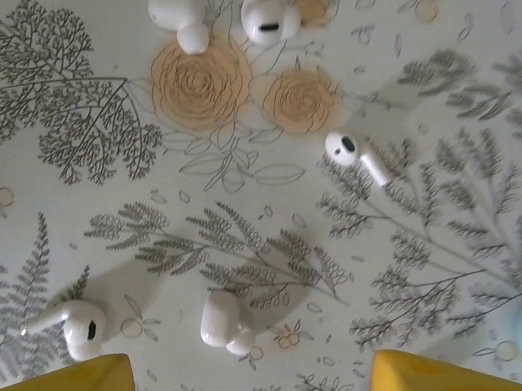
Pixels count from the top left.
When pixel columns are numbered from the left, which object has the smaller column index, the whitish earbud seen at (348, 149) or the tiny glossy white earbud seen at (175, 6)? -> The tiny glossy white earbud.
Which direction, left or right, would you tug the whitish earbud seen at (348, 149) to get it farther from the middle of the image? -> Right.
Should someone behind the camera, looking the same way, grab the tiny glossy white earbud seen at (175, 6) with their right or left hand if they want to reach across their body? -> Right.
